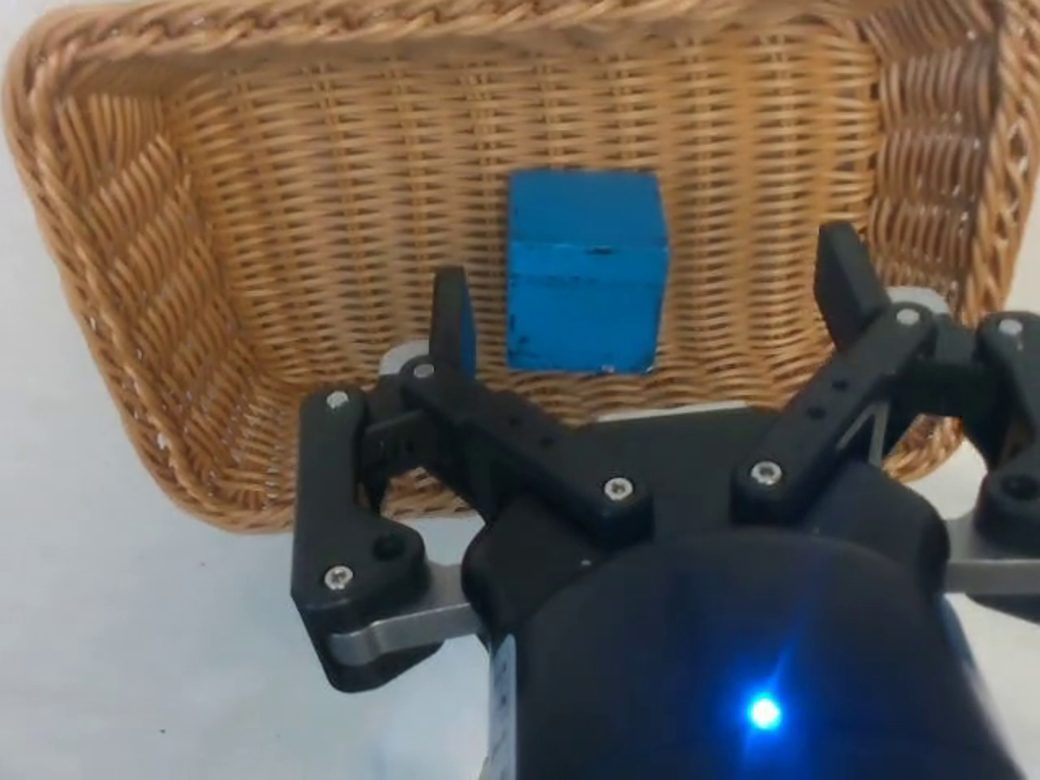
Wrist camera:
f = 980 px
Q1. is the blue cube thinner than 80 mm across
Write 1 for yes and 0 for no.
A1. 1

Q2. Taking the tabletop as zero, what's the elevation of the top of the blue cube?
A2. 60 mm.

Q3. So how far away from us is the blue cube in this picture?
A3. 311 mm.

